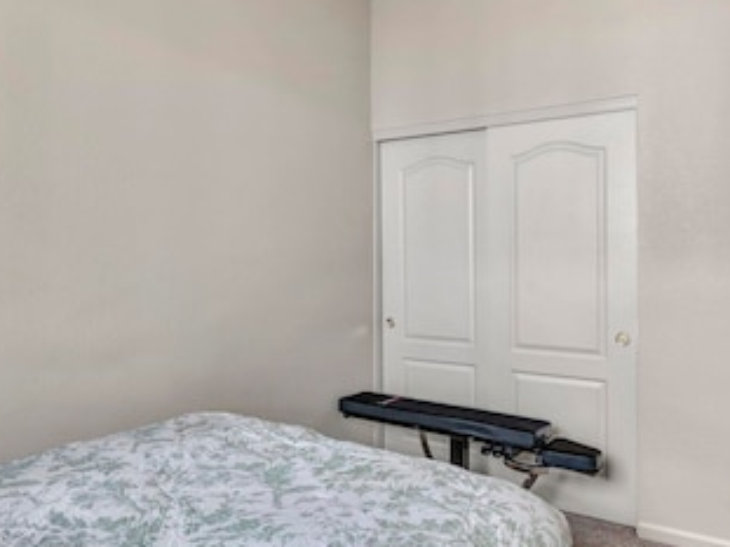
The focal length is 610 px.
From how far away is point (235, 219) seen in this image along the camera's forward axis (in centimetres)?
277

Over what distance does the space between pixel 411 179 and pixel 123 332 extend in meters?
1.93

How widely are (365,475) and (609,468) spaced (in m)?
1.74

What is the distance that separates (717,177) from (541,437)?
136cm

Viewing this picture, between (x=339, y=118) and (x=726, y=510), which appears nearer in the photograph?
(x=726, y=510)

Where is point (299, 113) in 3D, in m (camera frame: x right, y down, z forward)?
(-0.33, -0.83, 3.12)

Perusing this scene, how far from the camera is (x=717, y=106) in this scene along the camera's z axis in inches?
101

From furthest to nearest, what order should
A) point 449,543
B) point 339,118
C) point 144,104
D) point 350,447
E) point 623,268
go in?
point 339,118
point 623,268
point 144,104
point 350,447
point 449,543

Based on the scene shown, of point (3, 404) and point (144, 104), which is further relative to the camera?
point (144, 104)

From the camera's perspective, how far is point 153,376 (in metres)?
2.41

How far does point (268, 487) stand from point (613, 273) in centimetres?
199

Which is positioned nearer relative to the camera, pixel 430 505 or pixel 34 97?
pixel 430 505

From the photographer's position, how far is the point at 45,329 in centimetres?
207

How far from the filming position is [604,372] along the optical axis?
2938mm

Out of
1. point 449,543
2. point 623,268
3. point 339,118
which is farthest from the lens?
point 339,118

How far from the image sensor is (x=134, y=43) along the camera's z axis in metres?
2.32

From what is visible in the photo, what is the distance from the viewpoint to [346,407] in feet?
10.3

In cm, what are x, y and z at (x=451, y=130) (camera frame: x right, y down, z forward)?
(50, -81, 340)

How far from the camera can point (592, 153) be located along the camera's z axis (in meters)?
2.93

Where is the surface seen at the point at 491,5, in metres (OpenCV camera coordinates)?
(0.68, -1.43, 3.20)

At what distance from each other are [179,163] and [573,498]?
8.09 ft

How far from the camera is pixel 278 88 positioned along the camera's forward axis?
118 inches

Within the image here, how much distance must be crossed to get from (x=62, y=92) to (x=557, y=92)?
2215 mm
